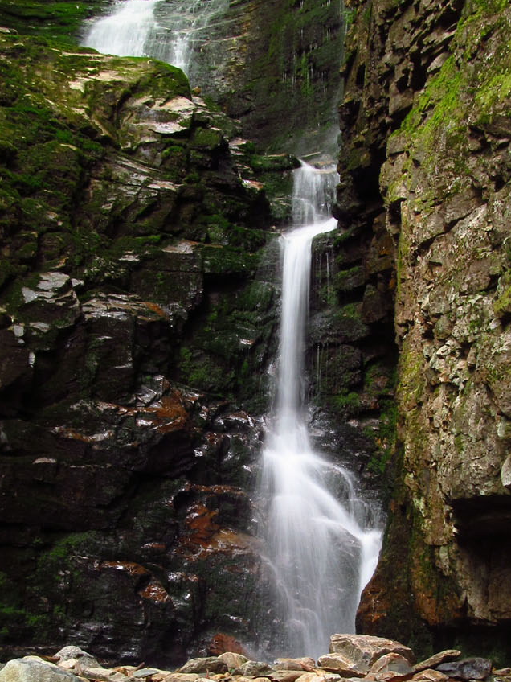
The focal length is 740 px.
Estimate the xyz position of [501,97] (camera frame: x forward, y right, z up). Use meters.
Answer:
(7.69, 2.60, 2.56)

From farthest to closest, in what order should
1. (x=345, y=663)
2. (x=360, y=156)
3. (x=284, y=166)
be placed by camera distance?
(x=284, y=166), (x=360, y=156), (x=345, y=663)

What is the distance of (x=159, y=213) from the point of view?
1347 centimetres

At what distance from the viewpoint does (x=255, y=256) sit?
13846 mm

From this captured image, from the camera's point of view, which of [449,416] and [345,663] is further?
[449,416]

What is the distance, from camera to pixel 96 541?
10.3m

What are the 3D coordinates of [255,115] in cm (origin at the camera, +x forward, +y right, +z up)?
(2033, 3, 617)

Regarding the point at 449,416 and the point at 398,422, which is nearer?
the point at 449,416

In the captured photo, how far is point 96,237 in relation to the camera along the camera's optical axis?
41.8 feet

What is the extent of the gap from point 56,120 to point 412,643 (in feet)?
35.3

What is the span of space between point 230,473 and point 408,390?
3555mm

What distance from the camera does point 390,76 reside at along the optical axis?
11.3 m

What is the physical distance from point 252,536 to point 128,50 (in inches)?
621

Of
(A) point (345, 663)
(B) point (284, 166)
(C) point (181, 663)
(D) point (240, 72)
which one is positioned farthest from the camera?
(D) point (240, 72)

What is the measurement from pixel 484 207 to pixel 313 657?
602 cm

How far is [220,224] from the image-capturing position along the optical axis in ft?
45.9

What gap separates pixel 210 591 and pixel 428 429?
13.0 feet

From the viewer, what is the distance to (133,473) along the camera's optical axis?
10.8 meters

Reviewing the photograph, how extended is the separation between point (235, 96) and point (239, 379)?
11.1 meters

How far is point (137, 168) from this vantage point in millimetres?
13914

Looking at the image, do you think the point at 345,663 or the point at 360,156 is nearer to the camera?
the point at 345,663

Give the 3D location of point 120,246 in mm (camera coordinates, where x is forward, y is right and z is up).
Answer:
(12819, -2302, 1618)

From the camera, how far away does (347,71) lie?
550 inches
